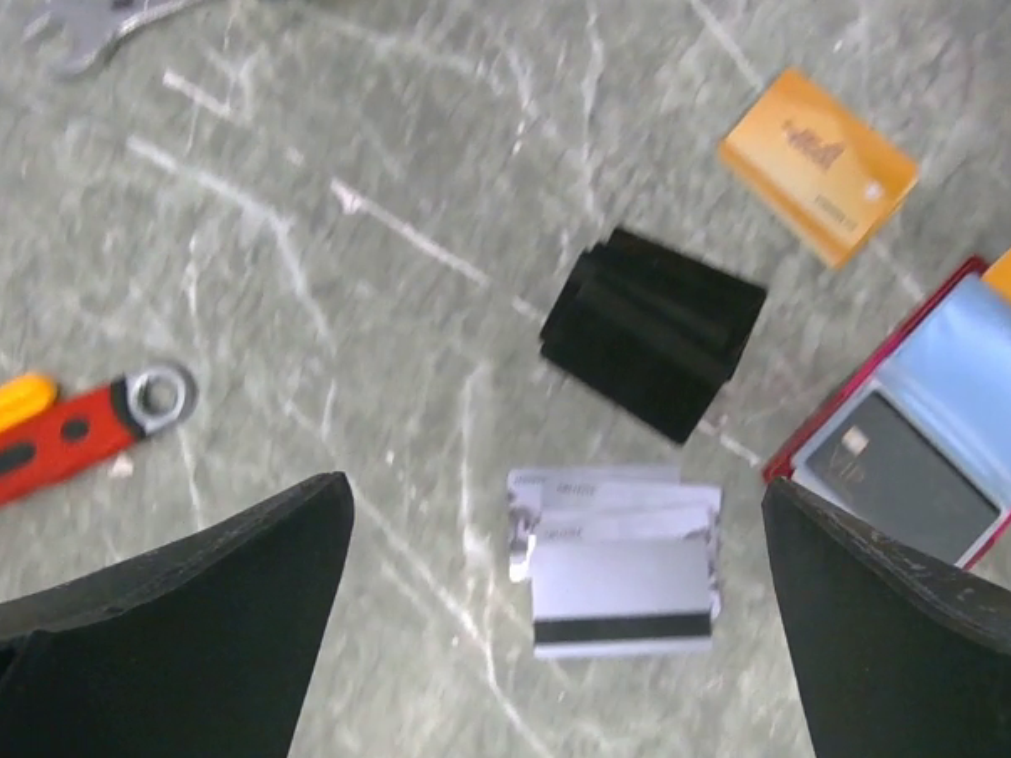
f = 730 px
(1) Grasp planning: width of the orange-gold card @ <815, 163>?
Solution: My estimate is 9 cm.
(2) Camera-to-orange-gold card @ <815, 163> range?
Solution: Somewhere near 37 cm.
